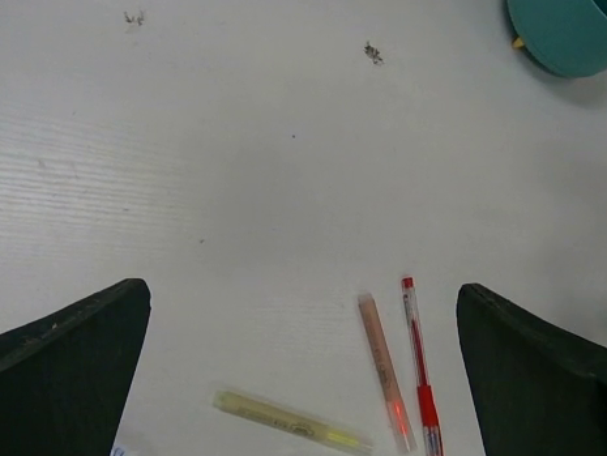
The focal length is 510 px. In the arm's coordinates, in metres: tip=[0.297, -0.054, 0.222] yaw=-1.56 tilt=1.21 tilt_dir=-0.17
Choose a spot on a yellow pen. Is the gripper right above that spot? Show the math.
Yellow pen: at (259, 410)
Where the gripper would land: (179, 340)
Gap right in the picture ≈ 0.054 m
Gap up in the picture ≈ -0.045 m
Picture right, in the arm's axes = (cos(yaw), sin(yaw)) = (cos(-1.56), sin(-1.56)) = (0.011, -1.000)
Picture up, in the arm's axes = (-sin(yaw), cos(yaw)) = (1.000, 0.011)
Move = gap right · picture right + gap up · picture up = 0.054 · (0.011, -1.000) + (-0.045) · (1.000, 0.011) = (-0.044, -0.054) m
Target = tip + move = (0.297, -0.054) + (-0.044, -0.054) = (0.253, -0.108) m
Distance to move = √((-0.044)² + (-0.054)²) = 0.070 m
Lined up (within 0.02 m)? 0.070 ≥ 0.02, so no
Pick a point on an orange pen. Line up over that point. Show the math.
Orange pen: at (406, 443)
Where the gripper would land: (179, 340)
Gap right in the picture ≈ 0.171 m
Gap up in the picture ≈ -0.070 m
Picture right, in the arm's axes = (cos(yaw), sin(yaw)) = (cos(-1.56), sin(-1.56)) = (0.011, -1.000)
Picture up, in the arm's axes = (-sin(yaw), cos(yaw)) = (1.000, 0.011)
Move = gap right · picture right + gap up · picture up = 0.171 · (0.011, -1.000) + (-0.070) · (1.000, 0.011) = (-0.068, -0.172) m
Target = tip + move = (0.297, -0.054) + (-0.068, -0.172) = (0.229, -0.226) m
Distance to move = √((-0.068)² + (-0.172)²) = 0.185 m
Lined up to begin with (within 0.02 m)? 0.185 ≥ 0.02, so no
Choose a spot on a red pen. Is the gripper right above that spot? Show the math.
Red pen: at (435, 454)
Where the gripper would land: (179, 340)
Gap right in the picture ≈ 0.194 m
Gap up in the picture ≈ -0.078 m
Picture right, in the arm's axes = (cos(yaw), sin(yaw)) = (cos(-1.56), sin(-1.56)) = (0.011, -1.000)
Picture up, in the arm's axes = (-sin(yaw), cos(yaw)) = (1.000, 0.011)
Move = gap right · picture right + gap up · picture up = 0.194 · (0.011, -1.000) + (-0.078) · (1.000, 0.011) = (-0.076, -0.195) m
Target = tip + move = (0.297, -0.054) + (-0.076, -0.195) = (0.221, -0.249) m
Distance to move = √((-0.076)² + (-0.195)²) = 0.209 m
Lined up (within 0.02 m)? 0.209 ≥ 0.02, so no
